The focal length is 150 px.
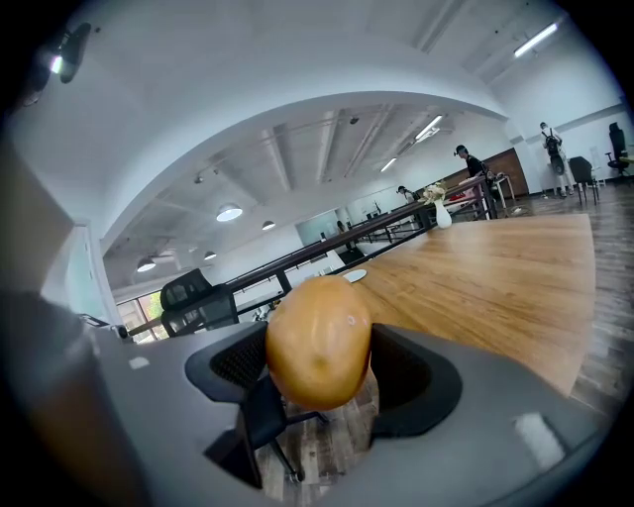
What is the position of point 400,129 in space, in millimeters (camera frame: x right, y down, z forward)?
(2643, -3929, 3688)

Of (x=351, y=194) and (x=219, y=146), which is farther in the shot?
(x=351, y=194)

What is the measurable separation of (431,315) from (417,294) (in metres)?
0.111

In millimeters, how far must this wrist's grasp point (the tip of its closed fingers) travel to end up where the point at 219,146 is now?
1617

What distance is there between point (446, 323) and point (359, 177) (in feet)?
23.038

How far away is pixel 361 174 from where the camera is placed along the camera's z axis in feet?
20.268

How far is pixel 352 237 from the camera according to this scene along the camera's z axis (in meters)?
1.058

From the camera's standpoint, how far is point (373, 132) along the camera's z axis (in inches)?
142.88

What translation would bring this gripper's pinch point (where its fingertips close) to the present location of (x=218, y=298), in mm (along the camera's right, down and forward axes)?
(-588, 234, 656)

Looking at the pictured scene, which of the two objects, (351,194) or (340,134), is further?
(351,194)

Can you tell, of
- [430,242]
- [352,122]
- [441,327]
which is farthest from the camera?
[352,122]

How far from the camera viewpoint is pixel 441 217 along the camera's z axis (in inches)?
34.42

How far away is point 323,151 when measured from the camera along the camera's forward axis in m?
4.271

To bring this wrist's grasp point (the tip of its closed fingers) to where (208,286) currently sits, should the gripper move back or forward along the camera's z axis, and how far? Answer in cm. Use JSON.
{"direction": "forward", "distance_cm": 64.0}

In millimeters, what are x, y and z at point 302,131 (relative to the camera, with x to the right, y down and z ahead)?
(-420, -3030, 3193)

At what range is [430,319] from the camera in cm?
28.5

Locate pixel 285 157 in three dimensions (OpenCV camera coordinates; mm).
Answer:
(-1010, -2798, 4045)

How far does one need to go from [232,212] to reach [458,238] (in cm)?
323.1

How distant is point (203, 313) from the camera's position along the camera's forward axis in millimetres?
710

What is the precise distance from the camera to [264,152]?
134.89 inches

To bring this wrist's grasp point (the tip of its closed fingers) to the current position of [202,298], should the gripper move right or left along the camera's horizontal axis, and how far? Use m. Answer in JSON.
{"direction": "left", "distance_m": 0.683}

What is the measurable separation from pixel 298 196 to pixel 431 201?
19.248ft

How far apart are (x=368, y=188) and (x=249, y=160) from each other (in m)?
4.949

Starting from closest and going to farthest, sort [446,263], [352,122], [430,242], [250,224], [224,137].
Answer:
[446,263] < [430,242] < [224,137] < [352,122] < [250,224]

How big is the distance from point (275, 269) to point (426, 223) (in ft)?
4.255

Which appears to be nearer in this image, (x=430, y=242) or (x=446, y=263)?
(x=446, y=263)

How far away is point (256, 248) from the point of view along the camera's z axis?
612.7 centimetres
